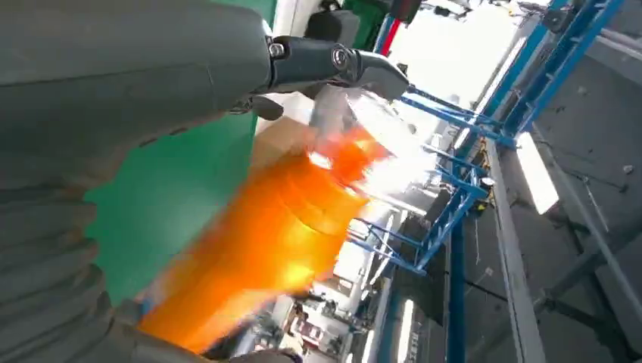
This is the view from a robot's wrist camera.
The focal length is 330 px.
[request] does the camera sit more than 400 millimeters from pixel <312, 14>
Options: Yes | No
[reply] Yes
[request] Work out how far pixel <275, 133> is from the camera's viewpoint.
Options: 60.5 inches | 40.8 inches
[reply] 40.8 inches
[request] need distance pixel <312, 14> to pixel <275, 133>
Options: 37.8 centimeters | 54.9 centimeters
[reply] 37.8 centimeters
